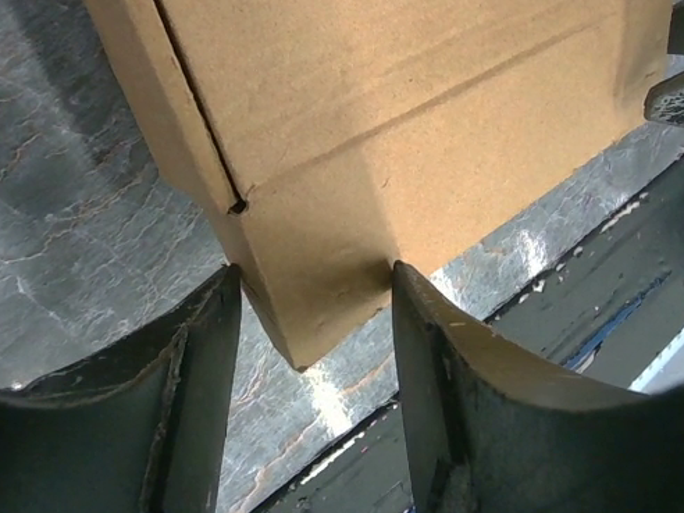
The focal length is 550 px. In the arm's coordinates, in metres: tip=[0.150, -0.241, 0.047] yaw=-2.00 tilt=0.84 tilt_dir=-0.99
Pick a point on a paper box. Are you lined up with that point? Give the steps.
Paper box: at (398, 42)
Going straight down, the gripper lands at: (314, 281)
Gap right in the image ≈ 0.015 m
Gap up in the image ≈ 0.062 m
Image right, in the arm's axes = (cos(yaw), sin(yaw)) = (cos(-2.00), sin(-2.00)) = (-0.416, -0.909)
Image up, in the arm's axes = (-sin(yaw), cos(yaw)) = (0.909, -0.416)
Move = gap right · image right + gap up · image up = 0.015 · (-0.416, -0.909) + 0.062 · (0.909, -0.416) = (0.050, -0.039) m
Target = tip + move = (0.150, -0.241) + (0.050, -0.039) = (0.200, -0.280) m
Distance to move = √(0.050² + (-0.039)²) = 0.063 m
Lined up (within 0.02 m)? 0.063 ≥ 0.02, so no
